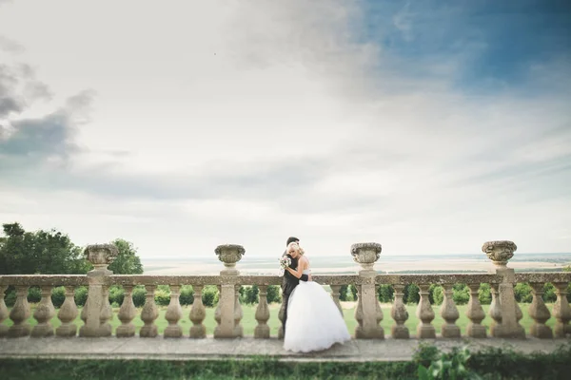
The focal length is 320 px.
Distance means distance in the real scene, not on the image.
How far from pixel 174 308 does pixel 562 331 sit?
25.1 ft

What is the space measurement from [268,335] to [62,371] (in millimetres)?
3464

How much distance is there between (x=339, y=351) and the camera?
18.4 feet

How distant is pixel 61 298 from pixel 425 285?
48.2ft

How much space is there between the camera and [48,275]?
21.6 ft

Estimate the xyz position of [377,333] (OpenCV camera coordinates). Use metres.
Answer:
(1.79, 2.81, 6.28)

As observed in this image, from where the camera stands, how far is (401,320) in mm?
6289

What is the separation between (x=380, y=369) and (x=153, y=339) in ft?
14.0

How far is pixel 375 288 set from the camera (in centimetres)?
650

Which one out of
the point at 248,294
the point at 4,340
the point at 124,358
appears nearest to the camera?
the point at 124,358

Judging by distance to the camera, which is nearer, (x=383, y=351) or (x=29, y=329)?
(x=383, y=351)

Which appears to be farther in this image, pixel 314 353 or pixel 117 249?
pixel 117 249

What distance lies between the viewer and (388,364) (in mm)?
5137

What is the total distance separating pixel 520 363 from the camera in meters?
4.97

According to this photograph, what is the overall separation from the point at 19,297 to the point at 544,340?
10447mm

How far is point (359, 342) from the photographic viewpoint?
6.06 metres

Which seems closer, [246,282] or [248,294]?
[246,282]

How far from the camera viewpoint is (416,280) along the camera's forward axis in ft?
21.1

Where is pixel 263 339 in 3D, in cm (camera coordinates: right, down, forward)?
(-44, 293, 631)

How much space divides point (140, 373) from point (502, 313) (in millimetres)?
6643

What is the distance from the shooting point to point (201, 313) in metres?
6.54

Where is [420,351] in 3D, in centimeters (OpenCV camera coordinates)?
(219, 262, 524)

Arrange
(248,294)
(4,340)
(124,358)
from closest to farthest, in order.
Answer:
(124,358) < (4,340) < (248,294)
